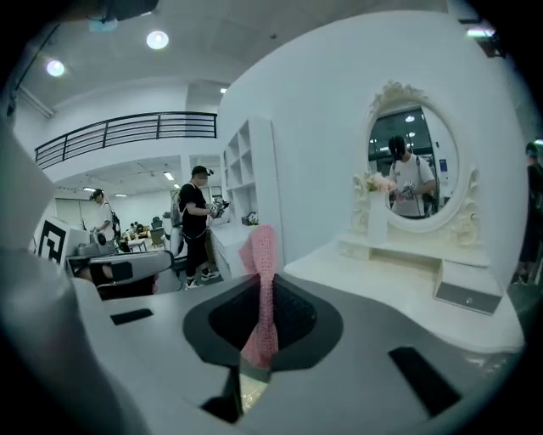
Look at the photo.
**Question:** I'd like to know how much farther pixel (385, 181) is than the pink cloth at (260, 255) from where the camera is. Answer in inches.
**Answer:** 13.0in.

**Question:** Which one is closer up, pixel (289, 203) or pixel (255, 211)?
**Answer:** Pixel (289, 203).

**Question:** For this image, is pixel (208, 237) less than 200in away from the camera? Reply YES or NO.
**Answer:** YES.

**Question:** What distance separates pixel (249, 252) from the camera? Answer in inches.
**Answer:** 4.3in.

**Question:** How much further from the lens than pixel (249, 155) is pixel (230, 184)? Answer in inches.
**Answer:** 18.9in.

